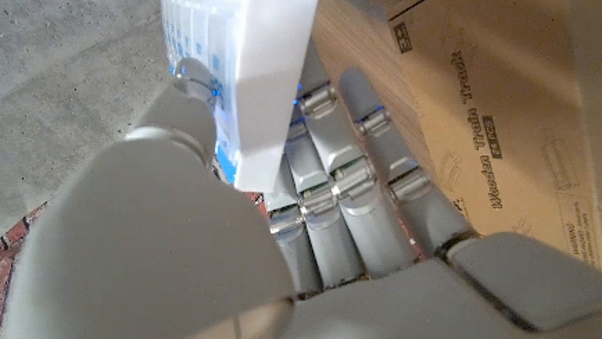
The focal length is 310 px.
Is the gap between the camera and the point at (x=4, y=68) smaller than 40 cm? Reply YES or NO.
NO
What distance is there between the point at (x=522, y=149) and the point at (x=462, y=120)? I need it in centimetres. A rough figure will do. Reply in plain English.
Straight-line distance, the point at (x=522, y=149) to the point at (x=462, y=120): 5 cm.
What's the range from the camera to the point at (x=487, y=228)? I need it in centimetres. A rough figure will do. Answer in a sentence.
The point at (x=487, y=228) has a depth from the camera of 27 cm.
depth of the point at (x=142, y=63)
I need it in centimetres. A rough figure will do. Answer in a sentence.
The range from the camera to the point at (x=142, y=63) is 81 cm.
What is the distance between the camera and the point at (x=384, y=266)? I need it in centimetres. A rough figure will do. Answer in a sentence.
The point at (x=384, y=266) has a depth from the camera of 10 cm.
